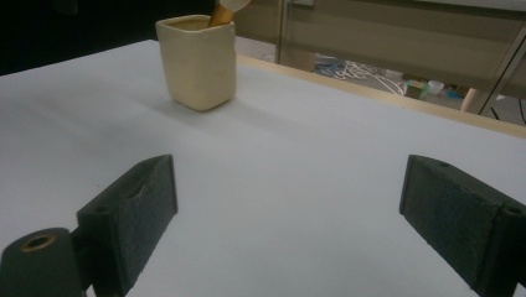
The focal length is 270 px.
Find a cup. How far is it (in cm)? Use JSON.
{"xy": [197, 52], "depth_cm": 32.8}
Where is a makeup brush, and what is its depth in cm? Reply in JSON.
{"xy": [223, 15], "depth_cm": 34.0}
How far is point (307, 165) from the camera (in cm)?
29.6
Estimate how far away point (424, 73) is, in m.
1.381
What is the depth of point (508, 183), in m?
0.279
